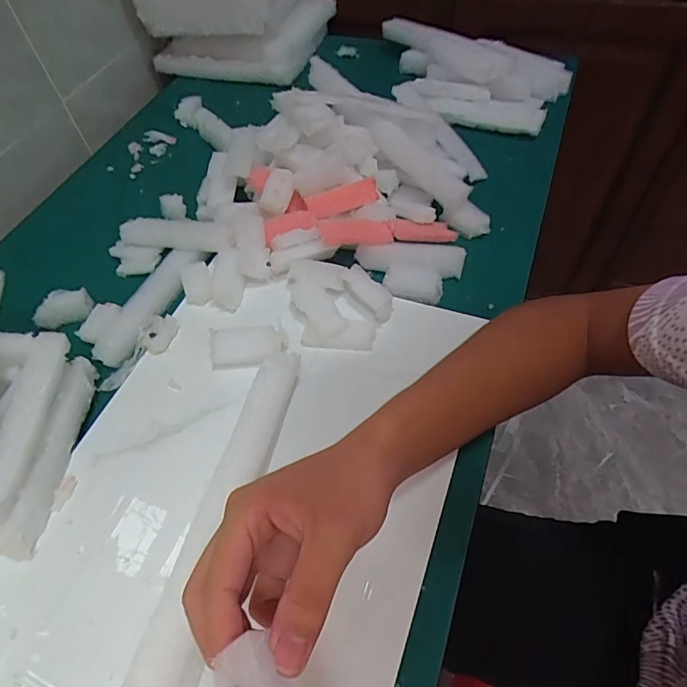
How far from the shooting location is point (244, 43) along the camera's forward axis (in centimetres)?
66.2

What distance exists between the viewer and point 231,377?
0.430 metres

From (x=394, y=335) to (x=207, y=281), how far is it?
19.4 centimetres

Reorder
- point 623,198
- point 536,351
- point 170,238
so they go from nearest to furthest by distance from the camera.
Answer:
1. point 536,351
2. point 170,238
3. point 623,198

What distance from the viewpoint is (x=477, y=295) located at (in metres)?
0.476

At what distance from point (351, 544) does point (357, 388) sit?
20.7 centimetres

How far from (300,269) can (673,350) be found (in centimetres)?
30.6

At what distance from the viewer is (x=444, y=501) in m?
0.348

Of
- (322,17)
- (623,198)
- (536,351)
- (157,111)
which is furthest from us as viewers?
(623,198)

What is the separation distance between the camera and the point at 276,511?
23.3 cm

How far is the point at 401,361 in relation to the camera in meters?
0.432

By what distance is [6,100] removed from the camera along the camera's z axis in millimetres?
549

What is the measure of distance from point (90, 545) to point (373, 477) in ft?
0.793

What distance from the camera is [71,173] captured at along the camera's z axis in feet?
2.096

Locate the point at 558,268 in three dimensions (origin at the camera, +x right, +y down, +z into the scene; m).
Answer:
(0.470, -0.165, 1.056)

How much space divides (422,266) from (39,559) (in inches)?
15.81

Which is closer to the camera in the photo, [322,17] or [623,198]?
[322,17]

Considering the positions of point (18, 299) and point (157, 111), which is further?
point (157, 111)

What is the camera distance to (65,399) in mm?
398

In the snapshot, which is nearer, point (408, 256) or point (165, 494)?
point (165, 494)

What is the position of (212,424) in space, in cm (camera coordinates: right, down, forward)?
(-11.1, 6.8, 40.9)

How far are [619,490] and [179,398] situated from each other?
3.300ft

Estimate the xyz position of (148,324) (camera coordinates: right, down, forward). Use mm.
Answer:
(-185, -18, 459)
